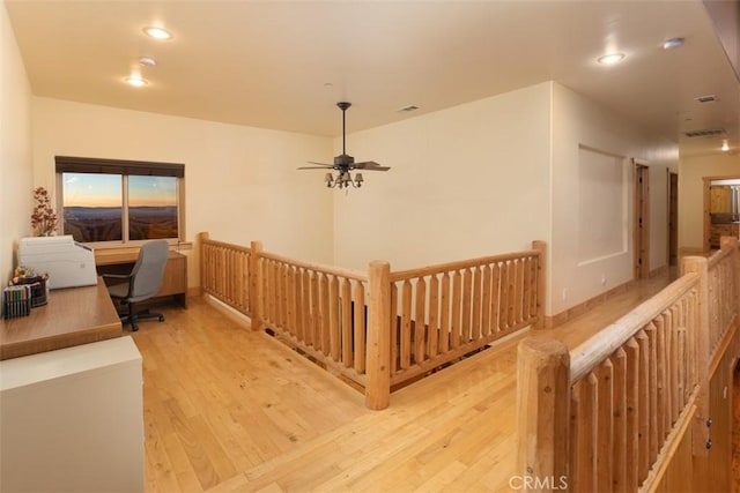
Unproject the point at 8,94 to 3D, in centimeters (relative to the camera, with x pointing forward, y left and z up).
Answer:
(259, 249, 105)

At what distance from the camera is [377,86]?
4.10m

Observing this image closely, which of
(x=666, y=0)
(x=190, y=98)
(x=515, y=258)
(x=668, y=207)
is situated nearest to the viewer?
(x=666, y=0)

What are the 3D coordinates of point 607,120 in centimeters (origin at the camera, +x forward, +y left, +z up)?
(509, -322, 171)

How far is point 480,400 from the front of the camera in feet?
8.61

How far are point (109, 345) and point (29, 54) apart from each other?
10.4 ft

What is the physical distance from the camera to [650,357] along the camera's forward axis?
173 cm

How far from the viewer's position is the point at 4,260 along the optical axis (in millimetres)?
2279

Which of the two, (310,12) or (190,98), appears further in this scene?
(190,98)

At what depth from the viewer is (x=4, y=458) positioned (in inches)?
52.9

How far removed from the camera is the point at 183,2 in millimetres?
2494

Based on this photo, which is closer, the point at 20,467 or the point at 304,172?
the point at 20,467

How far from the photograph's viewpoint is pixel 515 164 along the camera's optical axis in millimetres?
4301

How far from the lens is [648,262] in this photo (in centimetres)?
666

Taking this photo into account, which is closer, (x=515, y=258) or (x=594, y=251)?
(x=515, y=258)

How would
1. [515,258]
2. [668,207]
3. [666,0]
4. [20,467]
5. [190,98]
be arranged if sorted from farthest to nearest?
[668,207] > [190,98] > [515,258] > [666,0] > [20,467]

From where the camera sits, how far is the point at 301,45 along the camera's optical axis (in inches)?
122

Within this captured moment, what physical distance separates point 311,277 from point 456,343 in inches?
53.6

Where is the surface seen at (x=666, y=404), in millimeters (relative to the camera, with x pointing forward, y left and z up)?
(2014, -1588, -848)

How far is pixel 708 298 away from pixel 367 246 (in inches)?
180

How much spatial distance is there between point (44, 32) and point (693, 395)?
541 cm

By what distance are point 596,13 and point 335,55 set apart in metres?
2.00

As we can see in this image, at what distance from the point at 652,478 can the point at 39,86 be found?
240 inches
